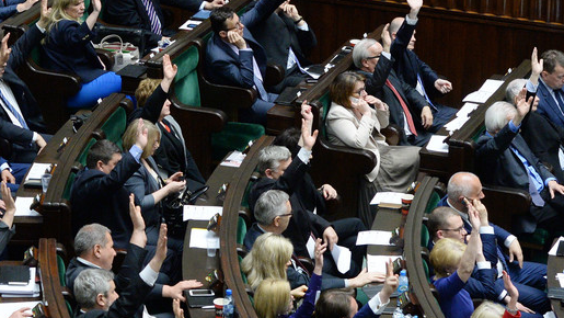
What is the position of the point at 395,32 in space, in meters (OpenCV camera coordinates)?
(0.65, -0.72, 17.93)

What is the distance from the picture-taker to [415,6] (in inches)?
705

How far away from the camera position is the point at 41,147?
16071 millimetres

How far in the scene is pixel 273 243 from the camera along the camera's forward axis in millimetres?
12661

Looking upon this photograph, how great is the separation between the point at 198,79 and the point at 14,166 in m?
1.81

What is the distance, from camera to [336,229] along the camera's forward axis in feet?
51.0

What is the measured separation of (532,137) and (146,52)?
264 centimetres

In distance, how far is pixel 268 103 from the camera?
17548 mm

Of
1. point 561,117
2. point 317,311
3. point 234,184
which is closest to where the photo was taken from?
point 317,311

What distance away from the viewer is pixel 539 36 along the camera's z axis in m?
18.7

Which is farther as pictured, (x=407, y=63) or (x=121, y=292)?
(x=407, y=63)

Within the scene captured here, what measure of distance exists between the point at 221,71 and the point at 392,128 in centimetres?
100

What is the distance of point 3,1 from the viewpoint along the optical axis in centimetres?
1859

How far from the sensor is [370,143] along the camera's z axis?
16.1m

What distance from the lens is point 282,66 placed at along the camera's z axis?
718 inches

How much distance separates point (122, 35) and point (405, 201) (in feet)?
11.0

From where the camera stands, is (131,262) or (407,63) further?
(407,63)

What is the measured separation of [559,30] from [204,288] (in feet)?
19.4

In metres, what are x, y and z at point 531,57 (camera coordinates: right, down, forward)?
(1.47, -0.60, 18.60)

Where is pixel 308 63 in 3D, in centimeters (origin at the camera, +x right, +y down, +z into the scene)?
(16, -60, 1978)

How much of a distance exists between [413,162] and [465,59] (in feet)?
9.50

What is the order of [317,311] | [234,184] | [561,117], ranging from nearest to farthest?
1. [317,311]
2. [234,184]
3. [561,117]

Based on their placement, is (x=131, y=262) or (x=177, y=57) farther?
(x=177, y=57)
